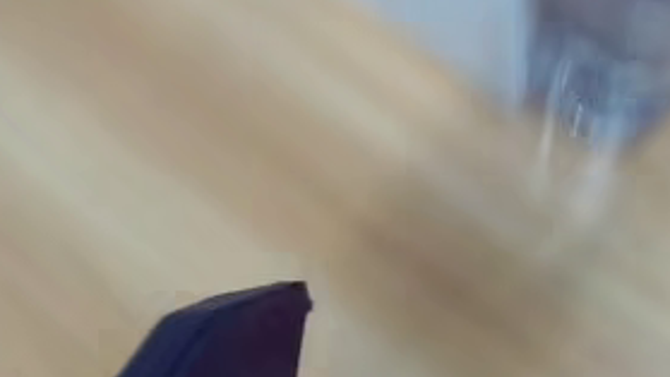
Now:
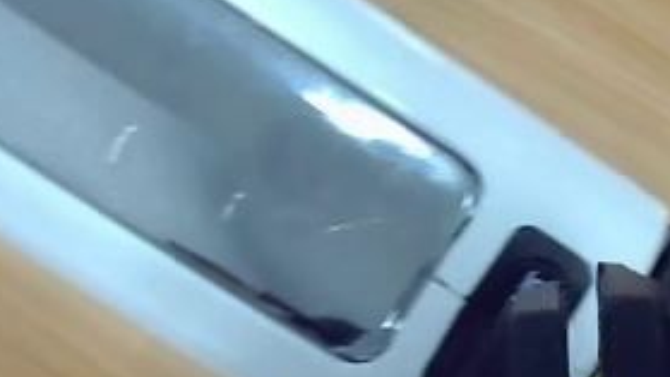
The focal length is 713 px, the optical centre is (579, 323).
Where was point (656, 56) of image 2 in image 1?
out of view
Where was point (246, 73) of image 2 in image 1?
out of view
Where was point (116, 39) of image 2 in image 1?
out of view
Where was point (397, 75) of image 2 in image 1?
out of view
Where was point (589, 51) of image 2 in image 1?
out of view
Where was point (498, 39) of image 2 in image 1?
out of view
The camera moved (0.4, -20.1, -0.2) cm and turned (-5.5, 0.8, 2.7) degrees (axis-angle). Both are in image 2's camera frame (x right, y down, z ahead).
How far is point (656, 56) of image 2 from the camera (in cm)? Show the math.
Match in image 1: out of view, so can't triangulate
Depth by eye ≈ 38.0 cm
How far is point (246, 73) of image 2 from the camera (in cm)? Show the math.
Match in image 1: out of view, so can't triangulate
Depth by eye ≈ 14.7 cm
